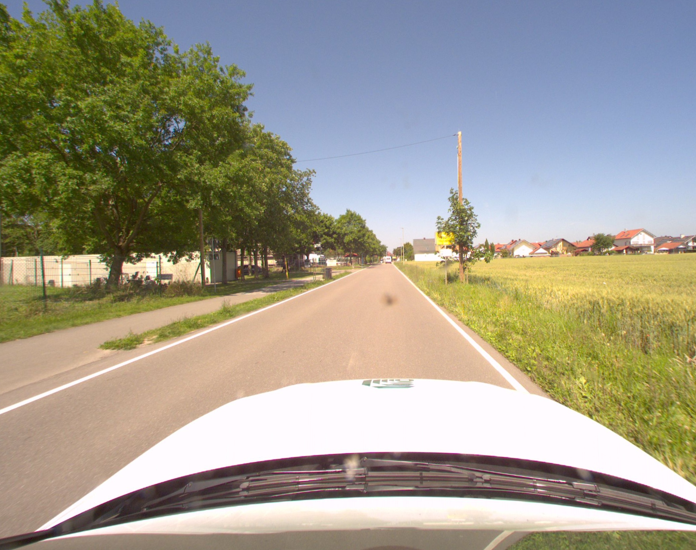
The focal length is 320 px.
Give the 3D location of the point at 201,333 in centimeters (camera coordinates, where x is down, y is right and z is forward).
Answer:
(123, -313, 743)

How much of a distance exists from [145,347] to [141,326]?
2.50 m

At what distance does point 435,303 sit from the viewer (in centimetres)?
1084

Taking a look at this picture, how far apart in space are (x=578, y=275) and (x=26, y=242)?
217 feet

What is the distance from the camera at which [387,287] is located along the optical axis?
17531 mm

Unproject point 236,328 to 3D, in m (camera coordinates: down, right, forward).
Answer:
(1.19, -2.49, 7.76)

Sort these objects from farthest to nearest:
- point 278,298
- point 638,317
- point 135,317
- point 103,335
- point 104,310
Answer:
point 278,298 > point 104,310 > point 135,317 > point 103,335 > point 638,317

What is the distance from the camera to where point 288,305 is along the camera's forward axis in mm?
11588

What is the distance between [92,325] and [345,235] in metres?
52.7

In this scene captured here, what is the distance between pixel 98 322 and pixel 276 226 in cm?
2283

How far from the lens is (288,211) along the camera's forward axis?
30423 millimetres

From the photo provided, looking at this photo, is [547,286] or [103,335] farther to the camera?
[547,286]

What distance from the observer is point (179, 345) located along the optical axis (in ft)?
21.3

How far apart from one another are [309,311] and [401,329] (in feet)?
12.1

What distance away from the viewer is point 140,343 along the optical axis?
264 inches

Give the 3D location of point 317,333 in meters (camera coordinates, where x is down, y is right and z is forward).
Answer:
(1.21, -0.60, 6.91)

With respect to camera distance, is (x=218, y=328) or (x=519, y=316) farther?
(x=218, y=328)

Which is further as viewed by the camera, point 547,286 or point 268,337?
point 547,286

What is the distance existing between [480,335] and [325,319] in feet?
13.2

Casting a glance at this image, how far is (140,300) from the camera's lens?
1356 cm

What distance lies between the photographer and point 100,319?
9564mm

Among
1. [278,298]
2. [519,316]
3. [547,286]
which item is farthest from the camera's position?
[278,298]

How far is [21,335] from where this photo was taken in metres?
7.69
